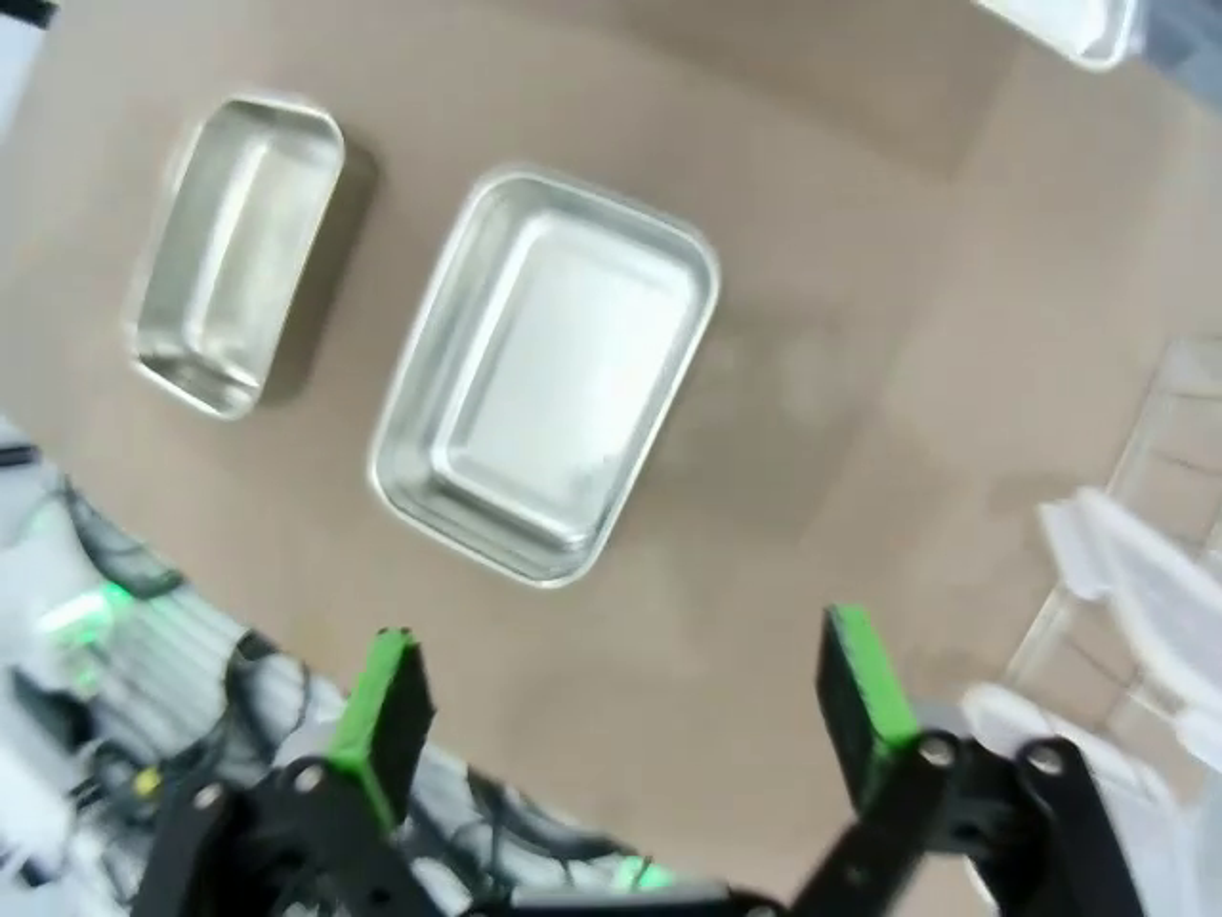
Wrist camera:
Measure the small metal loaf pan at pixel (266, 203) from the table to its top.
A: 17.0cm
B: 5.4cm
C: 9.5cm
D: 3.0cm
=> B
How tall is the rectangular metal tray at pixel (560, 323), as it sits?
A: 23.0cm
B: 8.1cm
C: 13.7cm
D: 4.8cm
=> D
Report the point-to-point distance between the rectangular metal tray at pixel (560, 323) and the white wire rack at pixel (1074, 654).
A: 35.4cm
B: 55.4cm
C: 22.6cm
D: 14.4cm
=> A
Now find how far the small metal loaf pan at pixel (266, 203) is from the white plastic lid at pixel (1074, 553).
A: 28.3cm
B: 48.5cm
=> B
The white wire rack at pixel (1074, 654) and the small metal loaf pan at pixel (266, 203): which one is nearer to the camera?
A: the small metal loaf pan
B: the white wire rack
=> B
